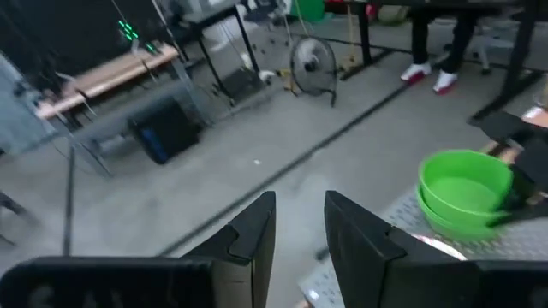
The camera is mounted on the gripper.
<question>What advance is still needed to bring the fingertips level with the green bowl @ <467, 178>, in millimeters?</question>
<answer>295 mm.</answer>
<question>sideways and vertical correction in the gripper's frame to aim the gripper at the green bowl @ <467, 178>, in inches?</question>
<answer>Right 11 in / down 5 in.</answer>
